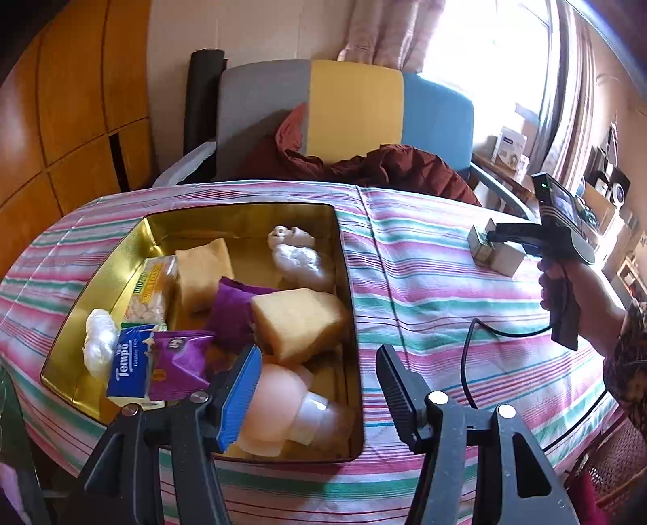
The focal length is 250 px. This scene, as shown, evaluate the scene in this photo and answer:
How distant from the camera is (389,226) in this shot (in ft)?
1.232

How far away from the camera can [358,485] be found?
12.6cm

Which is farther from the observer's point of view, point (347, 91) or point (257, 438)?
point (347, 91)

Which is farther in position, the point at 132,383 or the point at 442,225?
the point at 442,225

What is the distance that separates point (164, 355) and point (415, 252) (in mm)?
315

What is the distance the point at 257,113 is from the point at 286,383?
99.7 centimetres

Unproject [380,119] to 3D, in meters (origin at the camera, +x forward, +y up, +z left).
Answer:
(0.808, 0.646, -0.248)

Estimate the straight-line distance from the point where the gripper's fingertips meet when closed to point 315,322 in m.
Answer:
0.037

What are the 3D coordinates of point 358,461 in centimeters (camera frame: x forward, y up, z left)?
(13.9, -12.6, -2.9)

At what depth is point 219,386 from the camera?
8.1cm

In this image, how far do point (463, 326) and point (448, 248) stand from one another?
0.506 ft

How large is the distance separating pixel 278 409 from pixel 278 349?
0.132 feet

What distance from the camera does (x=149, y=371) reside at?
0.496 feet

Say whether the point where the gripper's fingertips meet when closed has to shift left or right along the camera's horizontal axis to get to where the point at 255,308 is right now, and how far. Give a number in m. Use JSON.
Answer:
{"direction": "left", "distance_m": 0.045}

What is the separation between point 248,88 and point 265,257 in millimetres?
884

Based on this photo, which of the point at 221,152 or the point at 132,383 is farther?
the point at 221,152

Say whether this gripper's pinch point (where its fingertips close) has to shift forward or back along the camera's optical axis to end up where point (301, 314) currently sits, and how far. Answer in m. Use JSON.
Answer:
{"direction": "forward", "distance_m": 0.040}

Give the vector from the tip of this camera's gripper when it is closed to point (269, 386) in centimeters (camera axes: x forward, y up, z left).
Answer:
(1.3, -3.1, 3.0)

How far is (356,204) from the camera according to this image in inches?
16.34

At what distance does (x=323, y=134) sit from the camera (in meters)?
0.847

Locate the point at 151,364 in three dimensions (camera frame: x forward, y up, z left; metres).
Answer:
(0.156, -0.065, 0.131)

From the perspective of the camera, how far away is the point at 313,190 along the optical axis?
44.3cm

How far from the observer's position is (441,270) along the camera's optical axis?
11.81 inches

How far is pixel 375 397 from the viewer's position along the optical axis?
178 mm

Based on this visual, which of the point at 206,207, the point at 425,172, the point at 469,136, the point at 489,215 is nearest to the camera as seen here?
the point at 206,207

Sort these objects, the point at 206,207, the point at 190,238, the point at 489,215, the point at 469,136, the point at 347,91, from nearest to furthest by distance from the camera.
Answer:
1. the point at 206,207
2. the point at 190,238
3. the point at 489,215
4. the point at 347,91
5. the point at 469,136

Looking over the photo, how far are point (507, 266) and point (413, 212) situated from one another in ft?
0.639
